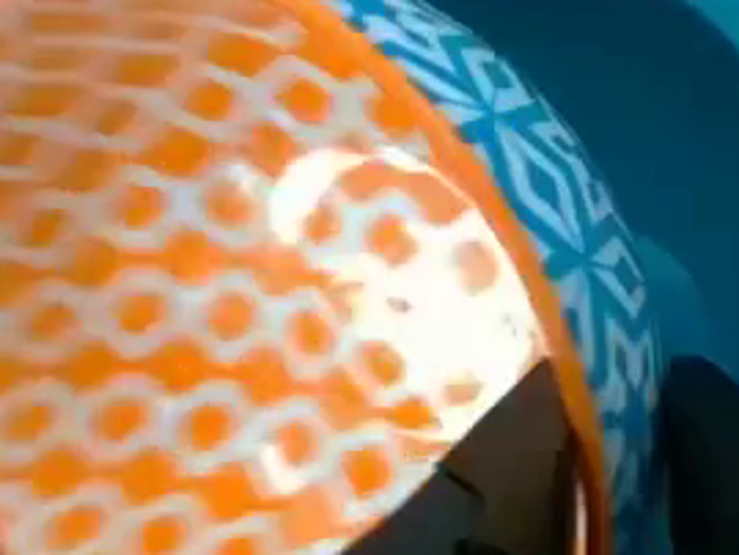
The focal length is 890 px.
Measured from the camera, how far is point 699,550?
0.266 ft

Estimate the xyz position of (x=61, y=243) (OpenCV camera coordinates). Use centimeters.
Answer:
(-5.3, -0.6, 16.7)

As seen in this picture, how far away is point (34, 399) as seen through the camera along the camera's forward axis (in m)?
0.171

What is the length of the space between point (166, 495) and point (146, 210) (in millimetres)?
50

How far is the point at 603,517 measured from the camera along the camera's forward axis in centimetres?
8.6

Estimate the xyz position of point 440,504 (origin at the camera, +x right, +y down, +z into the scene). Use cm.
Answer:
(0.6, 1.7, 6.9)

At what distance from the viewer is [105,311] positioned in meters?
0.170

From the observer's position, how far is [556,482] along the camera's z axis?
0.238 ft

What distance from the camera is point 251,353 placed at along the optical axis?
0.164 metres

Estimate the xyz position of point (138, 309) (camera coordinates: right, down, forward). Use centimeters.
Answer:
(-4.0, 0.5, 16.9)

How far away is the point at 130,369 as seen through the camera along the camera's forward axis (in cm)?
17.0

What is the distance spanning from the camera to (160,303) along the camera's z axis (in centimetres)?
16.8

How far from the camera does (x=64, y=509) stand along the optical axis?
0.541 ft
